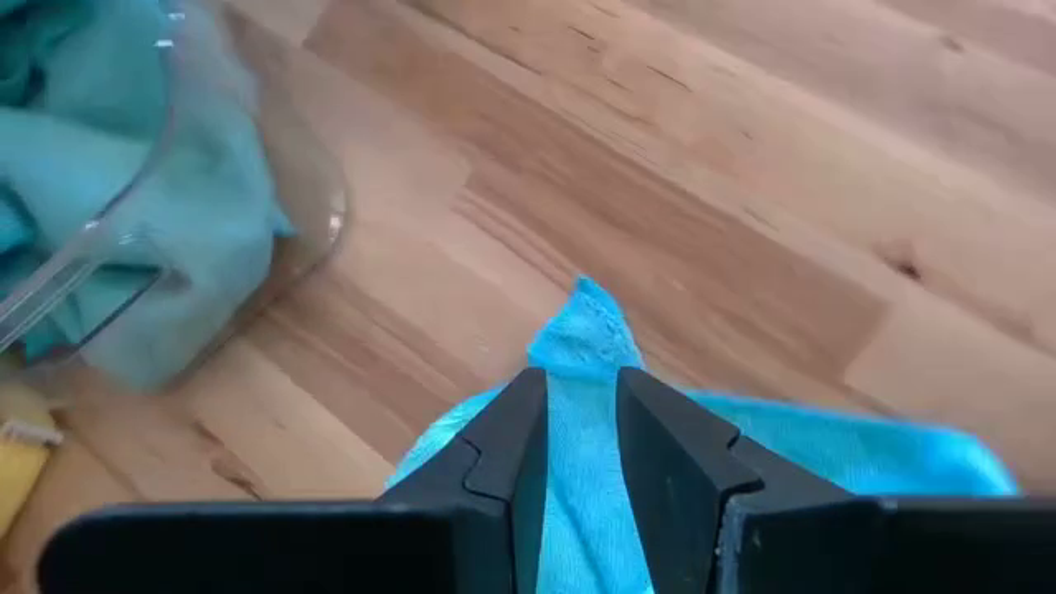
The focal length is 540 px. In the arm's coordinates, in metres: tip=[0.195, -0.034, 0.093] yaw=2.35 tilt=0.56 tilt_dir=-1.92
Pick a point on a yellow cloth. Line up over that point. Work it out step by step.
Yellow cloth: at (23, 406)
Spot straight below the gripper: (631, 383)
Gap right in the picture ≈ -0.290 m
Gap up in the picture ≈ -0.015 m
Picture right, in the arm's axes = (cos(yaw), sin(yaw)) = (cos(2.35), sin(2.35)) = (-0.703, 0.711)
Picture up, in the arm's axes = (-sin(yaw), cos(yaw)) = (-0.711, -0.703)
Move = gap right * picture right + gap up * picture up = -0.290 * (-0.703, 0.711) + (-0.015) * (-0.711, -0.703) = (0.215, -0.196) m
Goal = tip + move = (0.195, -0.034) + (0.215, -0.196) = (0.410, -0.230) m
Length of the move = sqrt(0.215^2 + (-0.196)^2) = 0.291 m
Lined up to begin with (within 0.02 m)? 0.291 >= 0.02, so no
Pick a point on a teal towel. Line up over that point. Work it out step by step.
Teal towel: at (878, 456)
Spot straight below the gripper: (631, 383)
Gap right in the picture ≈ 0.083 m
Gap up in the picture ≈ -0.024 m
Picture right, in the arm's axes = (cos(yaw), sin(yaw)) = (cos(2.35), sin(2.35)) = (-0.703, 0.711)
Picture up, in the arm's axes = (-sin(yaw), cos(yaw)) = (-0.711, -0.703)
Move = gap right * picture right + gap up * picture up = 0.083 * (-0.703, 0.711) + (-0.024) * (-0.711, -0.703) = (-0.041, 0.076) m
Goal = tip + move = (0.195, -0.034) + (-0.041, 0.076) = (0.154, 0.042) m
Length of the move = sqrt((-0.041)^2 + 0.076^2) = 0.086 m
Lined up to begin with (within 0.02 m)? 0.086 >= 0.02, so no
